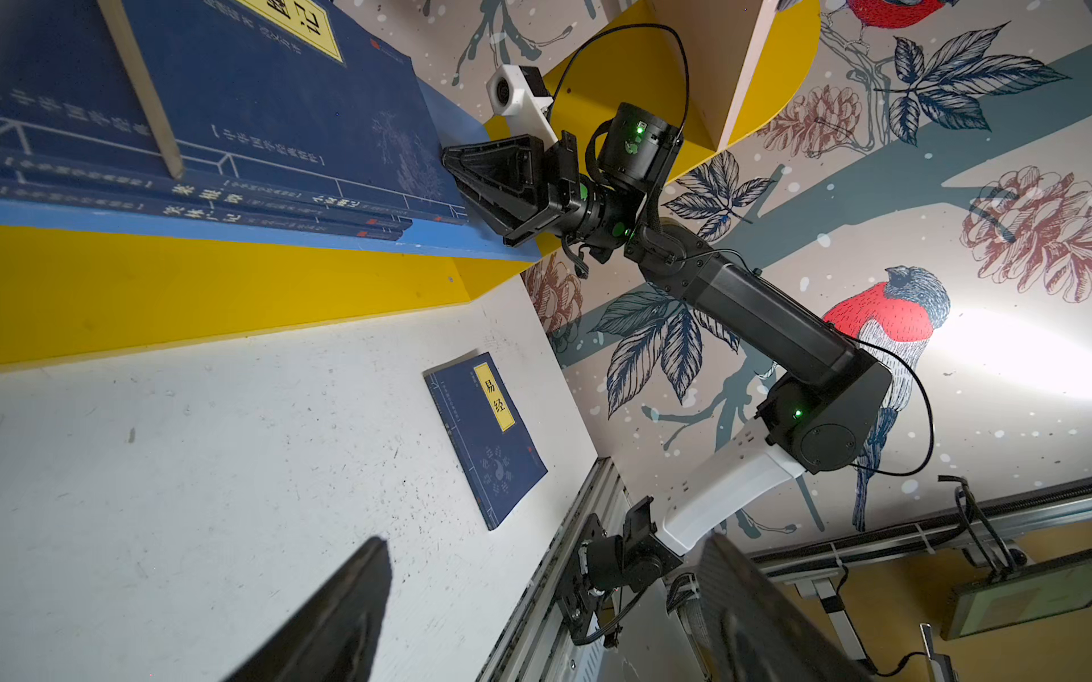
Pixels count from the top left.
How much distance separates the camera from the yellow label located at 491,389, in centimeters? about 53.8 cm
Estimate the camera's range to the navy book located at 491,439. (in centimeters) about 49.9 cm
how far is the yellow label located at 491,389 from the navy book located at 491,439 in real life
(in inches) about 2.7 in
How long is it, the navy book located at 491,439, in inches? about 7.3 in
